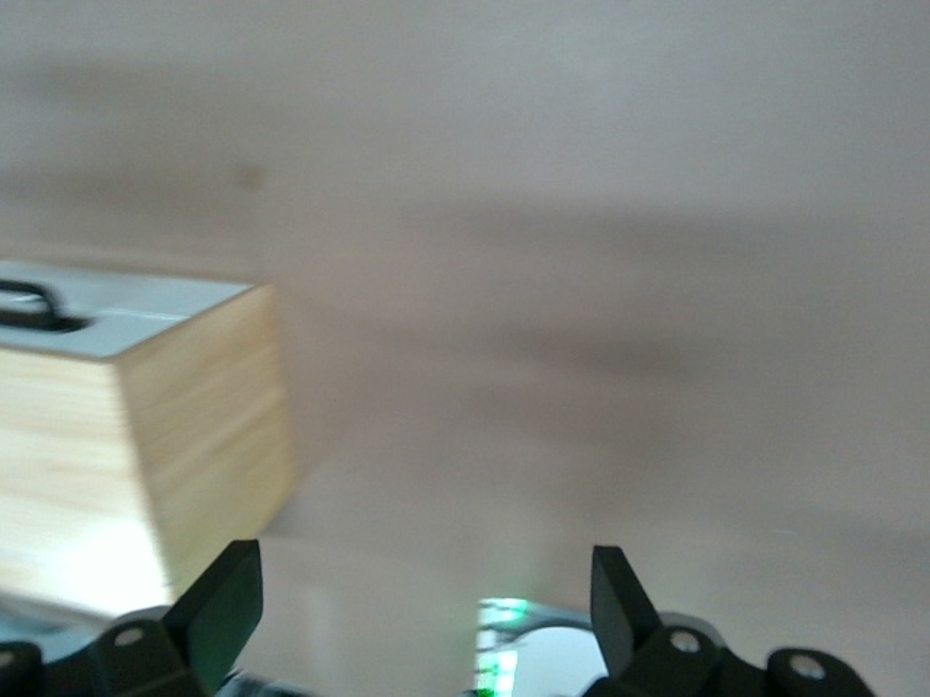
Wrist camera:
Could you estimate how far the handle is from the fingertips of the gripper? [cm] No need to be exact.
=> 43cm
